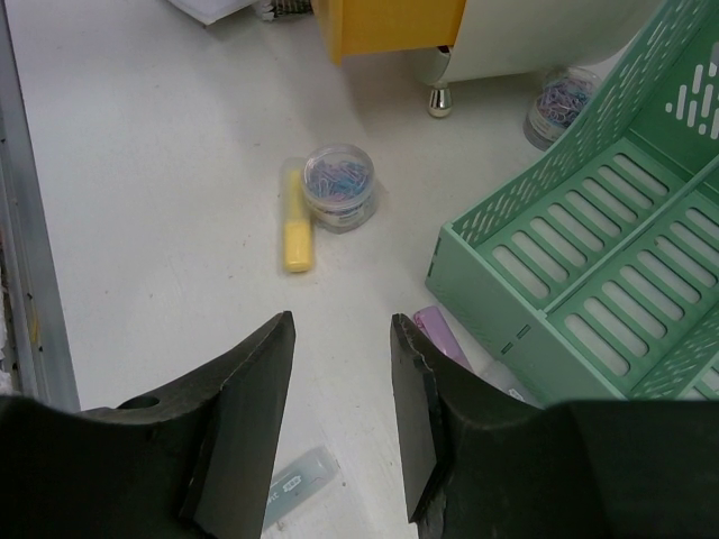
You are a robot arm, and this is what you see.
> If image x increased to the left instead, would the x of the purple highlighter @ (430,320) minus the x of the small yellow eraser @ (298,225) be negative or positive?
Negative
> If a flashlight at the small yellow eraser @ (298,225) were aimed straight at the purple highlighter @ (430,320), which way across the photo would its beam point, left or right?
Right
